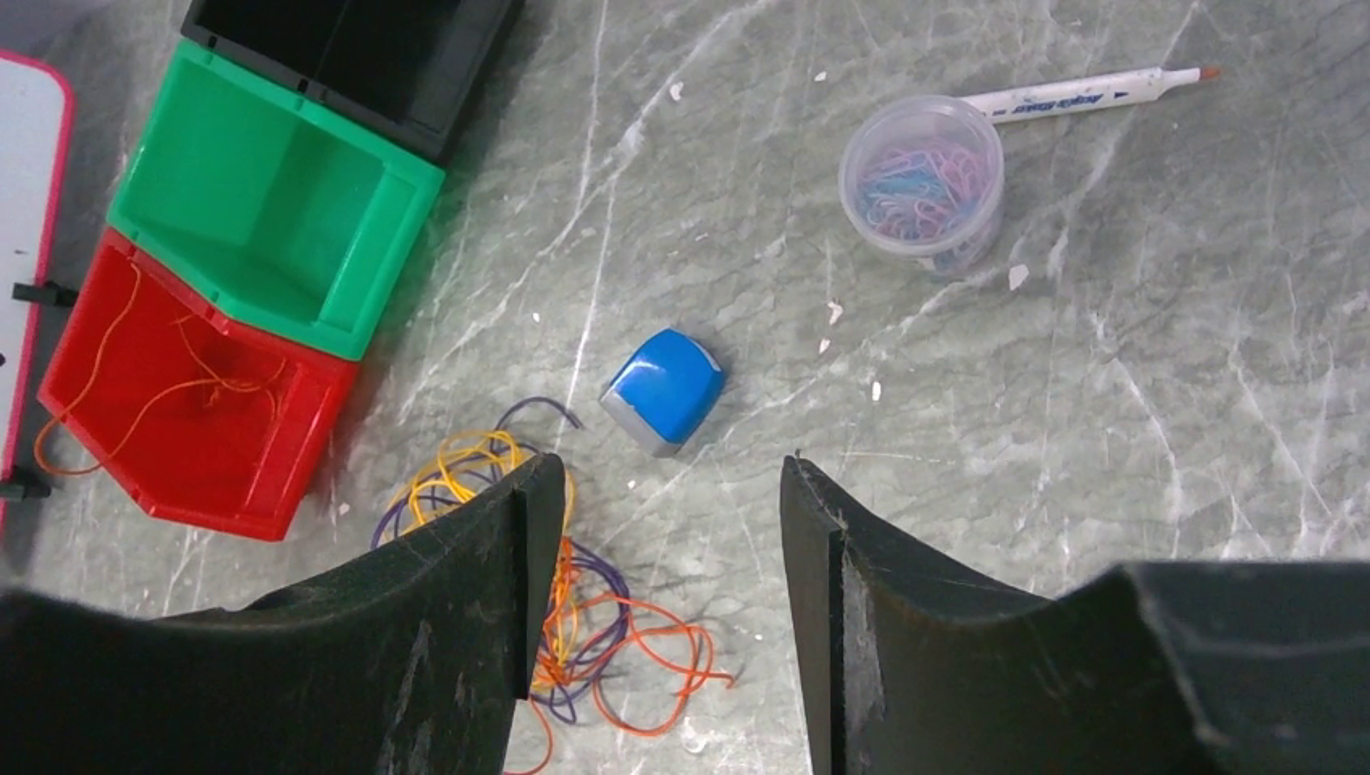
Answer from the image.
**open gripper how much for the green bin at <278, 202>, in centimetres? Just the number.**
12.0

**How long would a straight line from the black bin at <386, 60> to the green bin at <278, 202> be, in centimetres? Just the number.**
12.4

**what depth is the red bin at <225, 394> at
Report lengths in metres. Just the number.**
0.481

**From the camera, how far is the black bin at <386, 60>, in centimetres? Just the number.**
45.1

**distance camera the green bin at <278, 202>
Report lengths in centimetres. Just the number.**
47.7

